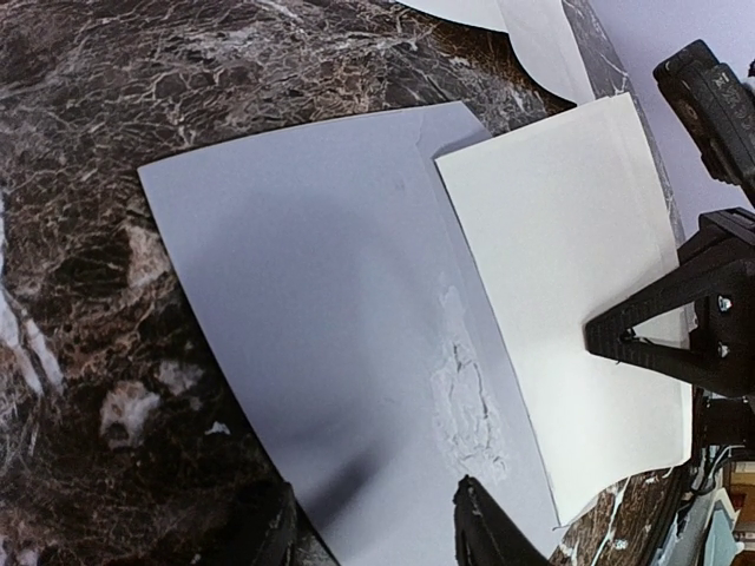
**Along the line the hand is pointing, how far ahead of the fingertips does the white letter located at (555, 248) lie?
[A] 23.7 cm
[B] 13.8 cm
[C] 8.0 cm**
C

**From the fingertips, how would one move along the gripper's axes to arrive at the grey envelope?
[A] left: 1.6 cm / up: 3.9 cm / forward: 3.7 cm
[B] left: 1.6 cm / down: 3.9 cm / forward: 3.7 cm**
A

**Where's the white letter relative to the claw, left or right?
[A] left
[B] right**
B

**In the eye-in-hand camera, how far vertically is the white letter from the gripper's approach line?
[A] down: 4.0 cm
[B] up: 4.0 cm**
B

